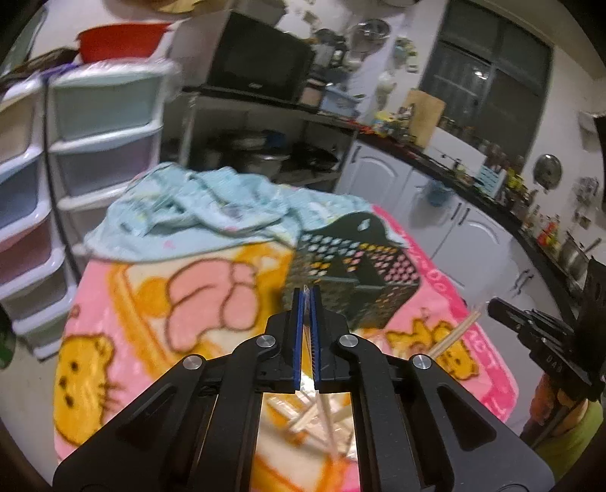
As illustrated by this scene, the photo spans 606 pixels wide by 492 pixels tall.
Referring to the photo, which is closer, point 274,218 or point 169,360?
point 169,360

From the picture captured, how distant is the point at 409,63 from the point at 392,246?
6.657ft

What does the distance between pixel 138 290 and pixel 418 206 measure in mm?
1491

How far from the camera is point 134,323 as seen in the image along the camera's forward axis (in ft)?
0.744

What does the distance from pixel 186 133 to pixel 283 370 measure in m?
0.649

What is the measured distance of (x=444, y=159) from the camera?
1590 millimetres

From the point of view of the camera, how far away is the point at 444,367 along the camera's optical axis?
1.025 ft

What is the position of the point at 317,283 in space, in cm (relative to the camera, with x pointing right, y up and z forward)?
(1.7, -4.7, 25.5)

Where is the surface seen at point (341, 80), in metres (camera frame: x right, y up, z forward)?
(0.249, 1.040, 1.234)

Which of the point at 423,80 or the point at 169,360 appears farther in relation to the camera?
the point at 423,80

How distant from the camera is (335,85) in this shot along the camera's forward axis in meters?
1.126

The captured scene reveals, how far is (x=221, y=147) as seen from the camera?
0.914 metres

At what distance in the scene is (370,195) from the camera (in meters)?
1.522

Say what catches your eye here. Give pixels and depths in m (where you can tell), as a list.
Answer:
- pink blanket (152, 303): 0.261 m
- chopstick (325, 413)
- black basket (356, 273)

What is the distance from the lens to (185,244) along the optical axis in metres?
0.365

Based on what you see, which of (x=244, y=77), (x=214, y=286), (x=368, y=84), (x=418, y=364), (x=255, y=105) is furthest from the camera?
(x=368, y=84)

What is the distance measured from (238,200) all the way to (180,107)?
70.6 centimetres

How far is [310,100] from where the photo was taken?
0.906m
